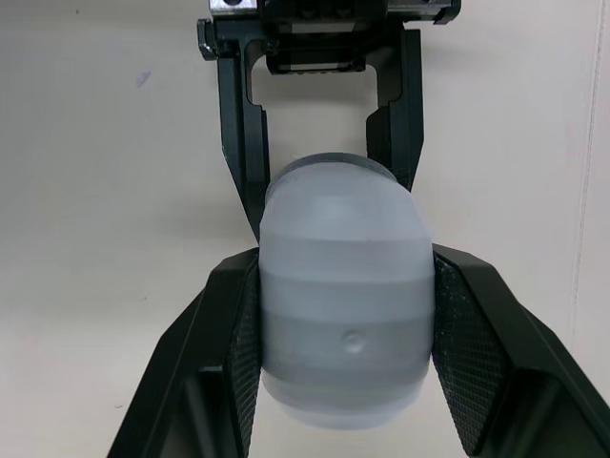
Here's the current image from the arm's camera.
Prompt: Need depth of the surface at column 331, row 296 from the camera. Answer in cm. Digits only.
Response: 7.5

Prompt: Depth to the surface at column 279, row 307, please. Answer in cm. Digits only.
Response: 7.8

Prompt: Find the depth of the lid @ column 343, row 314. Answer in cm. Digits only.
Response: 7.5

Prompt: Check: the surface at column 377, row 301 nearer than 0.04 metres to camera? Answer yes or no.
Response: no

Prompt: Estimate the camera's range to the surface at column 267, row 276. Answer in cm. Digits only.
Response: 8.1

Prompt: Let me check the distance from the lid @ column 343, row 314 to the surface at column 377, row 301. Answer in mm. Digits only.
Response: 7

